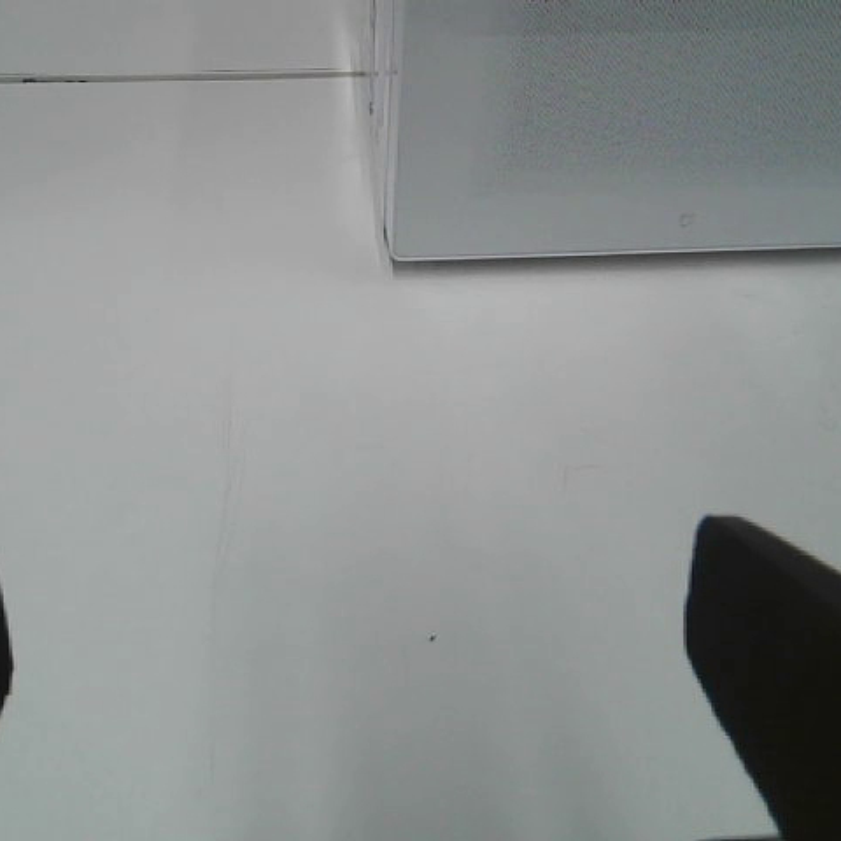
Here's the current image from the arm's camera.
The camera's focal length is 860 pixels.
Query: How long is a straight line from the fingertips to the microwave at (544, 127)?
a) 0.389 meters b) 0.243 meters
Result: a
